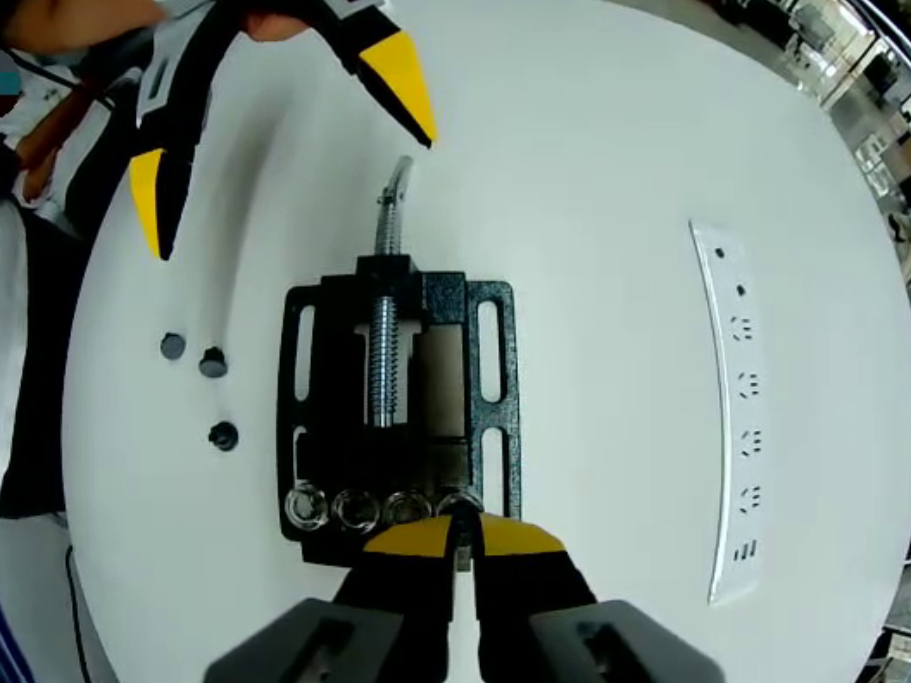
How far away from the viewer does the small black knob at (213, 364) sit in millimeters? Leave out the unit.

188

